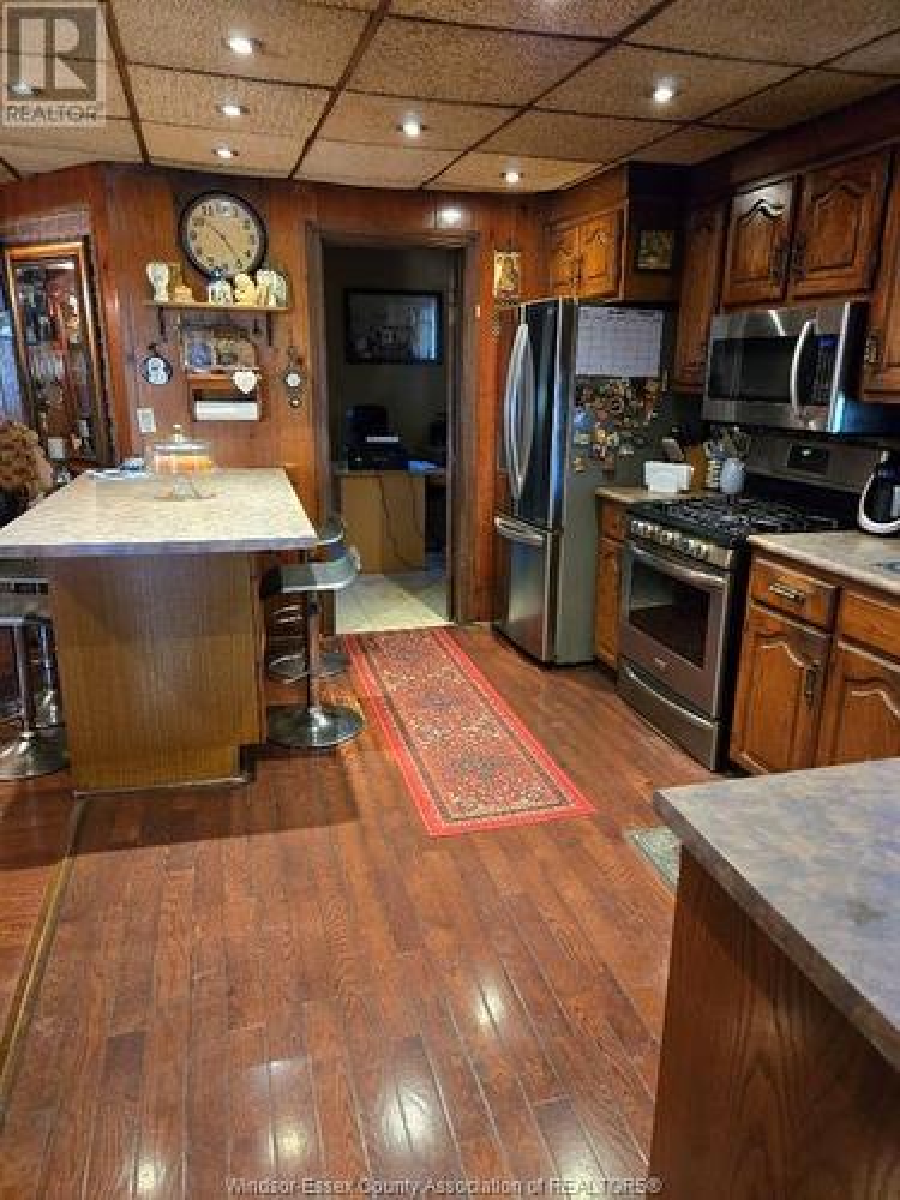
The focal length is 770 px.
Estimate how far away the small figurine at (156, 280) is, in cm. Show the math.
Edges: (158, 260), (158, 304)
Physical span ≈ 21.1 cm
Span in pixels = 304 - 260 = 44 px
Depth = focal length × physical span / span in pixels = 770 × 21.1 / 44 = 369.3 cm
